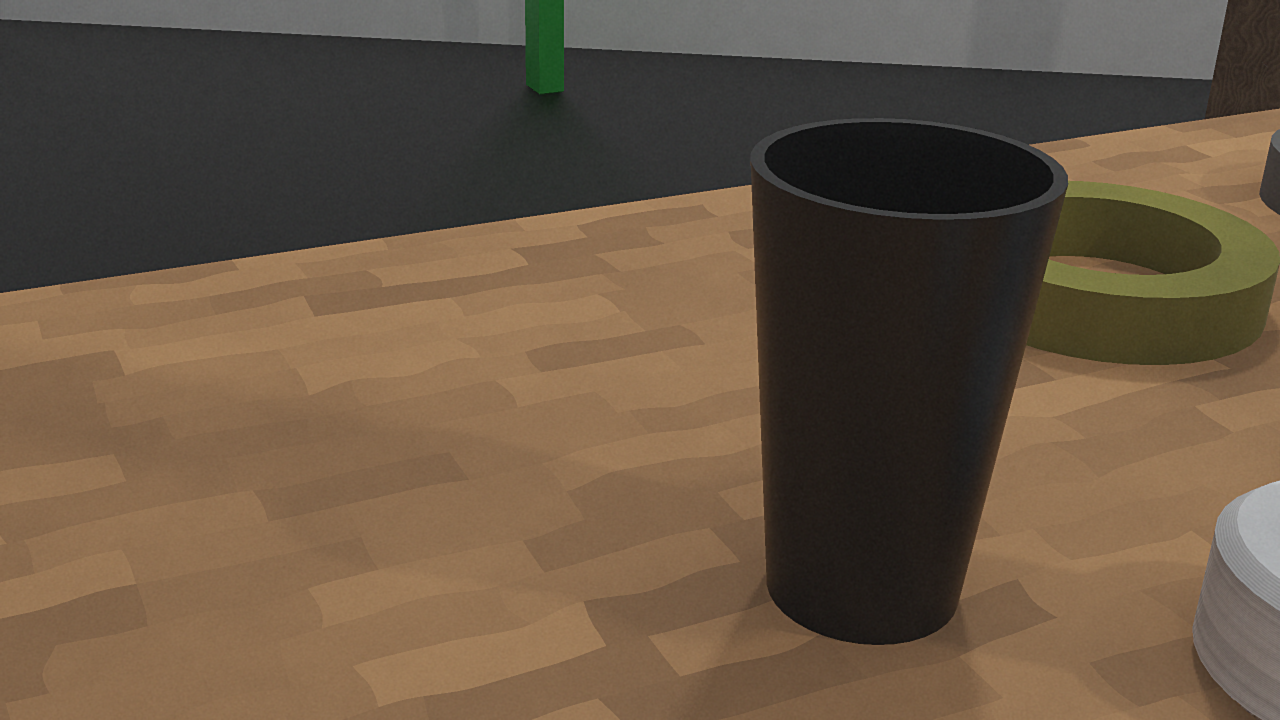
Estimate the camera's range to point (934, 676). Report lengths in inches. Number only. Answer: 13.1
What distance separates the cup at (888, 357) from the camera? Report lengths in inches. Number only. Answer: 11.9
is point (620, 489) behind point (975, 152) depth-wise Answer: Yes.
Compute the depth of point (574, 430) in camera coordinates. Report lengths in inches. Number only. Answer: 17.0
Range to point (965, 403)? Report lengths in inches. Number only. Answer: 12.2
